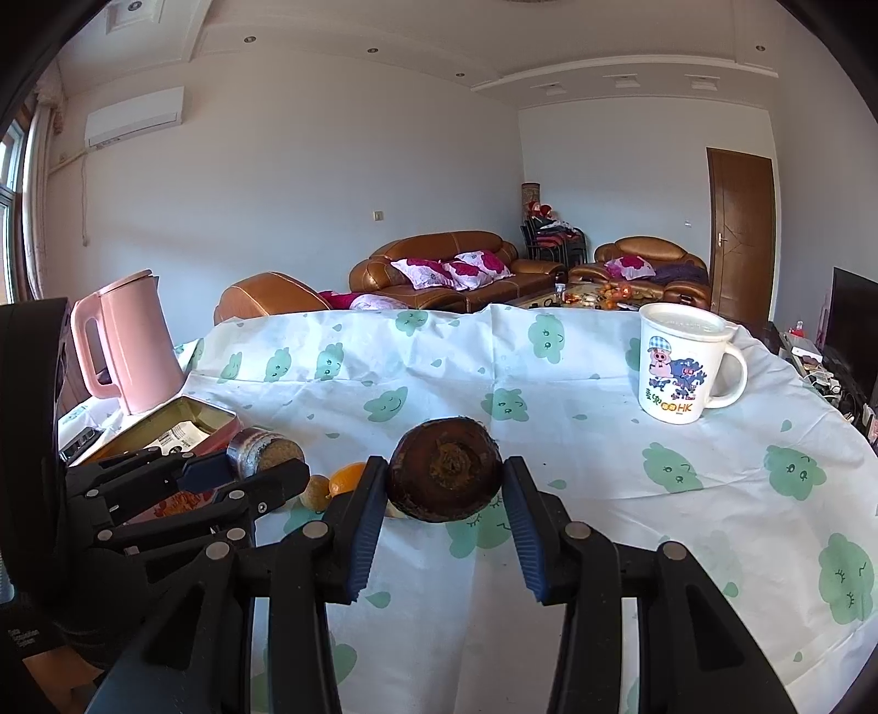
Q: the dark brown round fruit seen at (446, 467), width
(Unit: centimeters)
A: Looks like 3.9 cm.
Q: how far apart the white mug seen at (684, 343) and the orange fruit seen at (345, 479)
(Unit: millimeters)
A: Roughly 284 mm in a straight line.
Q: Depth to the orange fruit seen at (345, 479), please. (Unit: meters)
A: Approximately 0.208 m.
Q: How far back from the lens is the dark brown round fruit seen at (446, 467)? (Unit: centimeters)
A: That's 11.1 cm.
